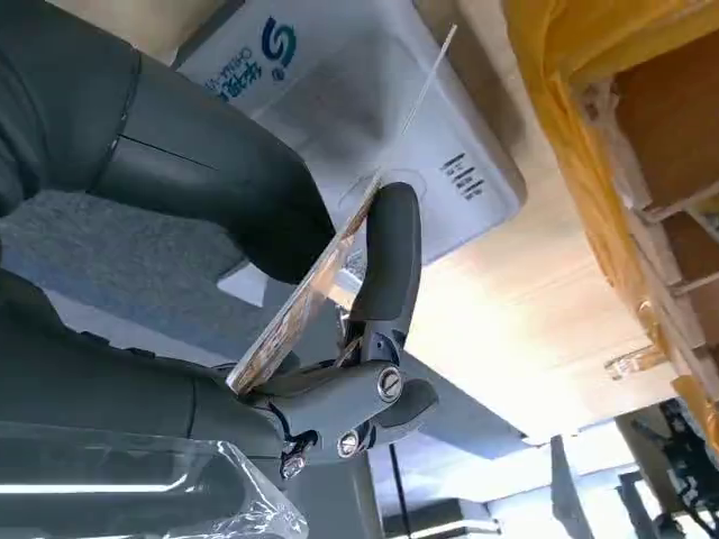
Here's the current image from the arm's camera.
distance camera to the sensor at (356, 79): 13.9 cm
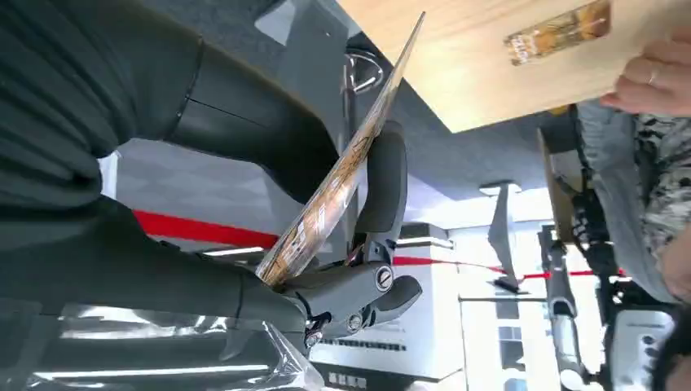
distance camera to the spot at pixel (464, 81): 40.2 cm
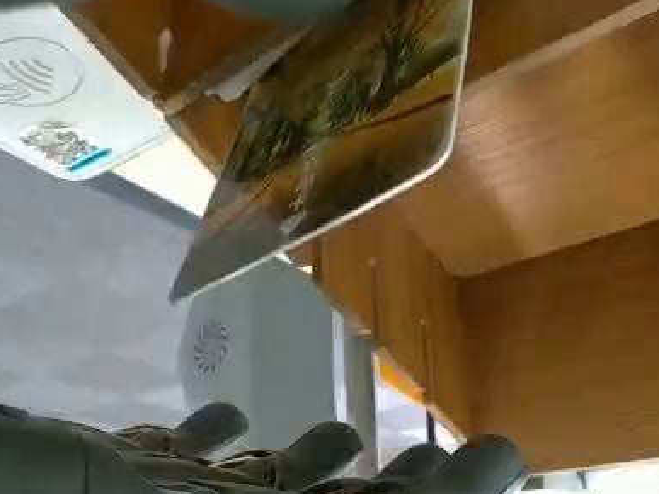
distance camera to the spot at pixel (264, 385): 115.4 cm
